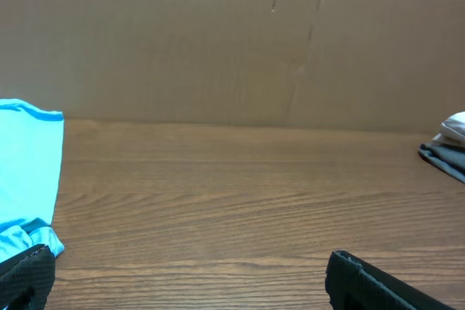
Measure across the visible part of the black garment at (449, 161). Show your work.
Physical size: about 5.7 cm
Edge pixels: (444, 171), (458, 147)
Size in pixels = sqrt((458 - 444)^2 + (171 - 147)^2) = 28 px
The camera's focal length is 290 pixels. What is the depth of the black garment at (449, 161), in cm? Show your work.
Distance = focal length * physical size / size in pixels = 290 * 5.7 / 28 = 59.0 cm
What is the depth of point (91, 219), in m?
0.34
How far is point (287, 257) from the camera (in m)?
0.33
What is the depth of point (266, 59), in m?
0.60
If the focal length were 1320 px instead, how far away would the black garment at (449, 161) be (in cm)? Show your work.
Distance = focal length * physical size / size in pixels = 1320 * 5.7 / 28 = 268.7 cm
